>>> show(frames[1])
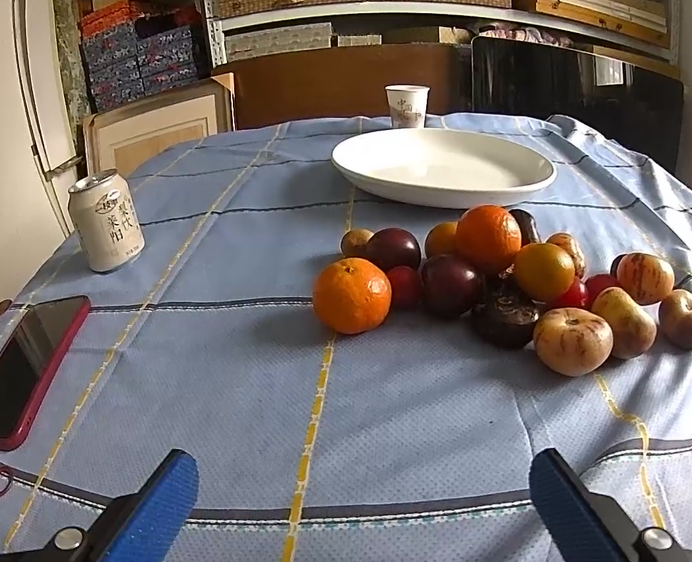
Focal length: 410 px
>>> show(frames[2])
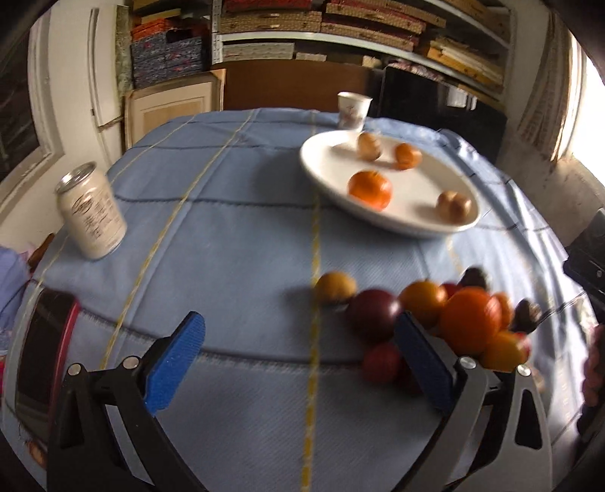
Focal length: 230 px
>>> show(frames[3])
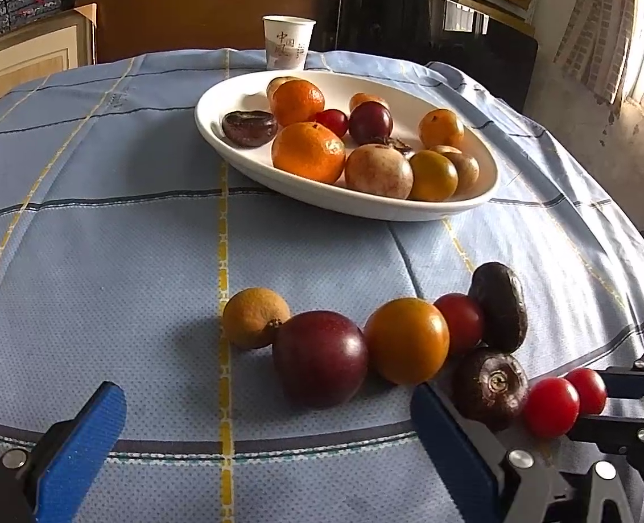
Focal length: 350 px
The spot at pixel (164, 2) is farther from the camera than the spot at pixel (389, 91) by 20.5 inches.
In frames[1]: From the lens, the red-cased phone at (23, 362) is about 9.5 inches away.
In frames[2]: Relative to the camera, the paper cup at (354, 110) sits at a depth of 16.6 inches.
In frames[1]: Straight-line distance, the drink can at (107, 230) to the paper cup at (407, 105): 19.8 inches.
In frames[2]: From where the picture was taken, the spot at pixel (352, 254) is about 8.3 inches away.
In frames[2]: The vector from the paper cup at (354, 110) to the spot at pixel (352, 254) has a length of 14.6 inches.
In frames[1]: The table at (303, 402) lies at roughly 8.0 inches from the camera.
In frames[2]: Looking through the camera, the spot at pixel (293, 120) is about 19.3 inches away.
